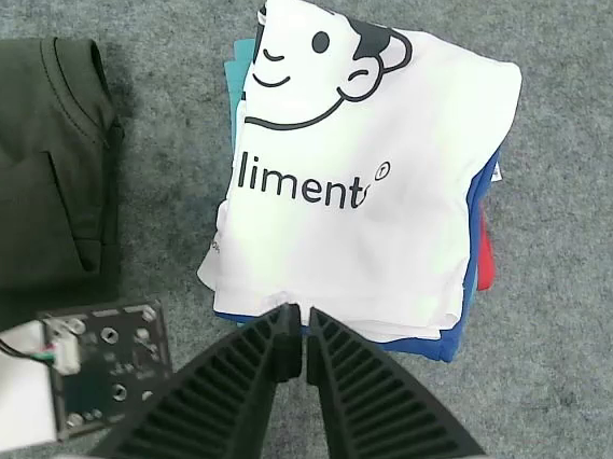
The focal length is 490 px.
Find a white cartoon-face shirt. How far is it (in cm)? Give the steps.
Position in the image: (356, 176)
Opposite edges: (233, 151), (482, 200)
Span in the image = √((482 - 233)² + (200 - 151)²) = 254 px
Actual span ≈ 13.6 cm
Depth = focal length · actual span / span in the image = 490 · 13.6 / 254 = 26.2 cm
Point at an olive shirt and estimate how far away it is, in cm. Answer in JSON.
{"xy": [38, 163], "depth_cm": 27.2}
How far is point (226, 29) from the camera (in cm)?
32.1
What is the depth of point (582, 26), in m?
0.39
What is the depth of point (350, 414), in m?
0.09
